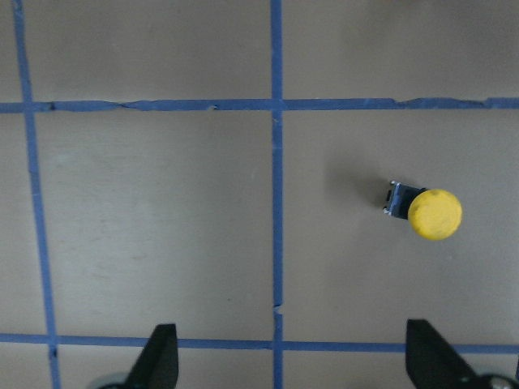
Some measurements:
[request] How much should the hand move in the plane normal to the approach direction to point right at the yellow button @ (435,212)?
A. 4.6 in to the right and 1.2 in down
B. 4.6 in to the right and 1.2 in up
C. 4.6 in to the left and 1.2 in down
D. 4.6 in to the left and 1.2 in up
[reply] B
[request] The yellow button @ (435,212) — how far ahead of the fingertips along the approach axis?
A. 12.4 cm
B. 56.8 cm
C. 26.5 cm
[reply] A
